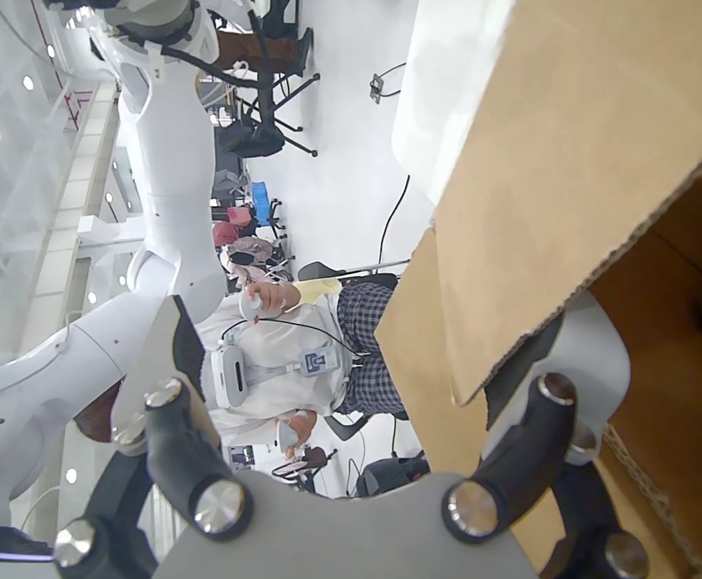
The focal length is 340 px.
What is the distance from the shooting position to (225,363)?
2.769 ft

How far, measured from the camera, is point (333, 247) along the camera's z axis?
8.715 feet

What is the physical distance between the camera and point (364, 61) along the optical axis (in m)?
1.747

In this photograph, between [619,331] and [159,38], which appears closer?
[619,331]

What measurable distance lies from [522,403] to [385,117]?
6.034ft

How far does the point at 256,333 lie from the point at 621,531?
2.994ft

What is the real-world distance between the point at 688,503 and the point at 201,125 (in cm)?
42.4

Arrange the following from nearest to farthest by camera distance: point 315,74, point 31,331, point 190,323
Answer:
point 190,323 → point 315,74 → point 31,331

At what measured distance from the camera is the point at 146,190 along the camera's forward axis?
13.85 inches

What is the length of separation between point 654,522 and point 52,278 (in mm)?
5795

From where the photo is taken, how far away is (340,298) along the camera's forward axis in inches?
38.92

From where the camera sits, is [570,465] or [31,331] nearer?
[570,465]

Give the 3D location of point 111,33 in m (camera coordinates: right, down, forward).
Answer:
(-0.171, -0.182, 0.219)

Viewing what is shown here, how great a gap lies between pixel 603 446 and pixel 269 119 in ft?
9.392

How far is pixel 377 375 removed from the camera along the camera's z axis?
886 millimetres

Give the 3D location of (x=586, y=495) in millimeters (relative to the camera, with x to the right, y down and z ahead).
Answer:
(52, 45, 69)

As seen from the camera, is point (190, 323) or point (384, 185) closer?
point (190, 323)

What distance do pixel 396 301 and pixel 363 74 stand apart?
1.941m

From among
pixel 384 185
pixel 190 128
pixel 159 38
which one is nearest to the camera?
pixel 159 38

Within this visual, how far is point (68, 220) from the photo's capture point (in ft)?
15.385

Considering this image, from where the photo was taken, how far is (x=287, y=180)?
358.3cm

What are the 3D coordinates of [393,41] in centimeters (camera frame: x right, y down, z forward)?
(18.9, -116.2, 147.7)

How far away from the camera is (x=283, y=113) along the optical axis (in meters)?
3.065
